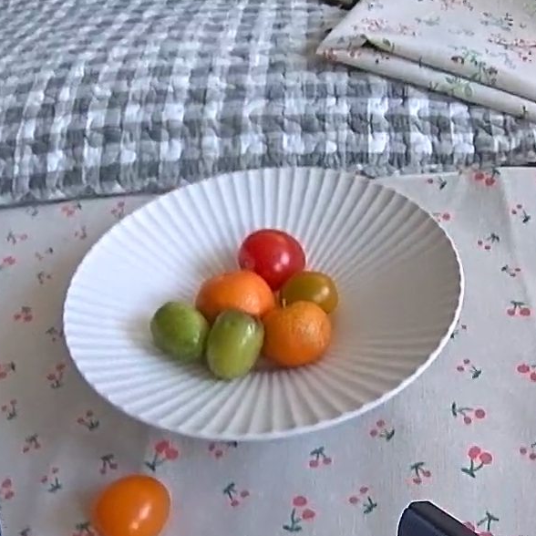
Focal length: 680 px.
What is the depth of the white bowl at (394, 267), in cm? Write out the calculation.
Actual size ~ 21.0 cm
Opposite edges: (64, 324), (462, 284)
Size in the image = sqrt((462 - 64)**2 + (324 - 284)**2) = 400 px
Distance = focal length * actual size / size in the image = 680 * 21.0 / 400 = 35.7 cm
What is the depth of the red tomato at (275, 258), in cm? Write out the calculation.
Actual size ~ 3.5 cm
Opposite edges: (246, 239), (297, 272)
Size in the image = sqrt((297 - 246)**2 + (272 - 239)**2) = 61 px
Distance = focal length * actual size / size in the image = 680 * 3.5 / 61 = 39.0 cm
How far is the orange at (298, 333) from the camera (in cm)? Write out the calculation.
Actual size ~ 3.3 cm
Opposite edges: (265, 335), (330, 333)
Size in the image = sqrt((330 - 265)**2 + (335 - 333)**2) = 65 px
Distance = focal length * actual size / size in the image = 680 * 3.3 / 65 = 34.5 cm
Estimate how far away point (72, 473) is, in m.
0.340
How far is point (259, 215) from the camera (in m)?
0.424
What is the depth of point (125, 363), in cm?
34.8
